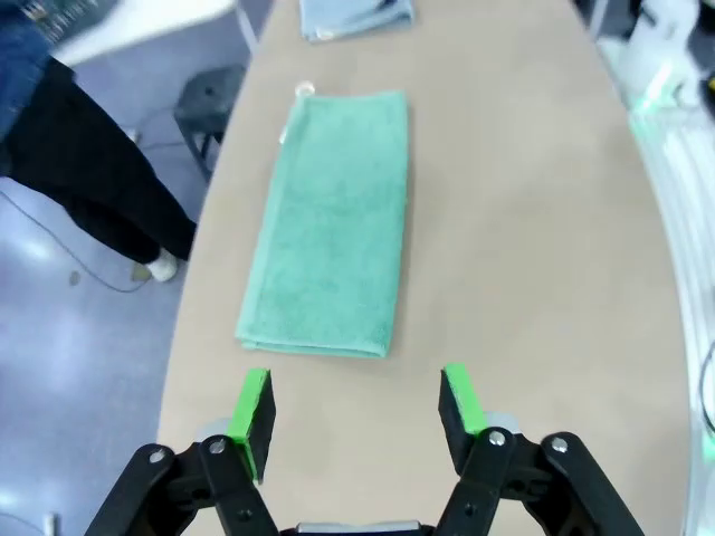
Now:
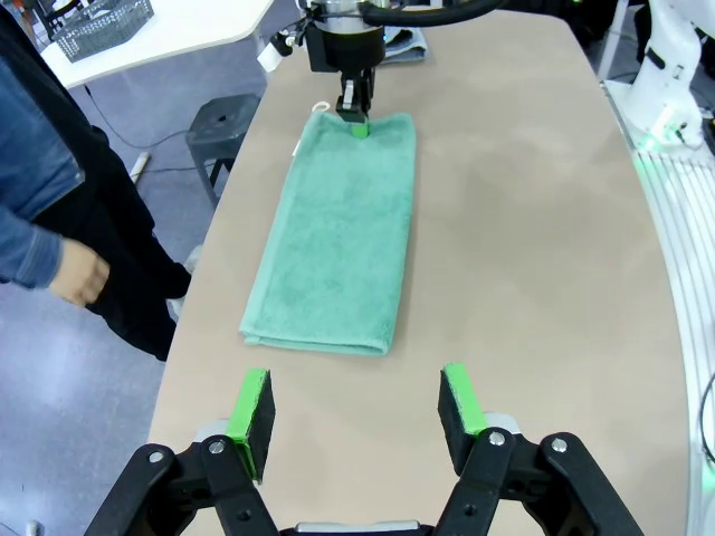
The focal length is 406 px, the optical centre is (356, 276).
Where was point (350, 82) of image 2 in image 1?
moved
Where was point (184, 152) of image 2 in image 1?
[173, 128]
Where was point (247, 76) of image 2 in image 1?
[231, 47]
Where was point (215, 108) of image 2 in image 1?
[200, 82]
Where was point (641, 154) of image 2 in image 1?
[637, 117]
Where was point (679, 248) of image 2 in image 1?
[678, 214]
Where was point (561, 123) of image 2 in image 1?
[555, 90]
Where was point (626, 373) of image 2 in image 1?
[624, 351]
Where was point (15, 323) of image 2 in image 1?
[17, 315]
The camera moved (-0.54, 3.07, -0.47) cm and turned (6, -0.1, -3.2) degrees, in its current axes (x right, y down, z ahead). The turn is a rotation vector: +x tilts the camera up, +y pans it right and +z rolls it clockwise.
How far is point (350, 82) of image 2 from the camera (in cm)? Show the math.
Same point in image 1: it moved, so can't triangulate
Depth ~ 44.6 cm
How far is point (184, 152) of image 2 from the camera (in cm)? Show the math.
Same point in image 1: (173, 128)
Lens distortion: too large to triangulate
Depth ~ 194.8 cm
